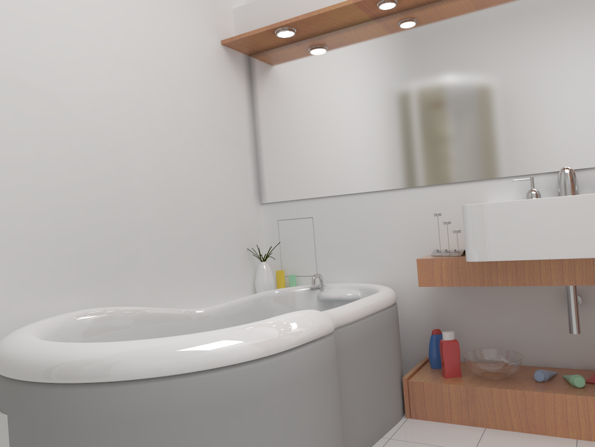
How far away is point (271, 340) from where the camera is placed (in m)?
1.28

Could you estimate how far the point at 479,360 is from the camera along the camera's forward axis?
2.37 m

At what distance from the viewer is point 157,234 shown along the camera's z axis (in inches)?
92.4

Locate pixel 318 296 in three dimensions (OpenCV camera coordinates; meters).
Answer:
(0.11, 0.39, 2.73)

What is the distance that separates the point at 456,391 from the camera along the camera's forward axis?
86.1 inches

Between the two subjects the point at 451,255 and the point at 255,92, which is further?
the point at 255,92

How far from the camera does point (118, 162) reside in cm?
218

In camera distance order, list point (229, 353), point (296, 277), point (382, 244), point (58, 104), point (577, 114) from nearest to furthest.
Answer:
point (229, 353) < point (58, 104) < point (577, 114) < point (382, 244) < point (296, 277)

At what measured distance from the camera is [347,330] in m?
1.94

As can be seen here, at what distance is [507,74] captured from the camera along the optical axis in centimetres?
236

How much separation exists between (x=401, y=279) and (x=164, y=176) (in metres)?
1.29

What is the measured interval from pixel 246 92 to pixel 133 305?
4.77 ft

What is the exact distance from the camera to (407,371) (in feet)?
8.74

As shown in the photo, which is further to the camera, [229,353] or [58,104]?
[58,104]

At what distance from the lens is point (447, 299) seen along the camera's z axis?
8.35ft

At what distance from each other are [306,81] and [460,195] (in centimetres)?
107

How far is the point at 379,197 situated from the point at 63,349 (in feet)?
6.02

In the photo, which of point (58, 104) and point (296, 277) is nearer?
point (58, 104)

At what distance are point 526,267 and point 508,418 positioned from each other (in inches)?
24.3

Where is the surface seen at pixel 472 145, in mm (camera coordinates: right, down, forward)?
(833, -372, 2451)

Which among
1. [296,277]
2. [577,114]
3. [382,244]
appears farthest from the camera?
[296,277]

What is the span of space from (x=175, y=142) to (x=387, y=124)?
107cm

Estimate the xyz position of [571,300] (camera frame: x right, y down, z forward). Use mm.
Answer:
(1088, 306, 2047)
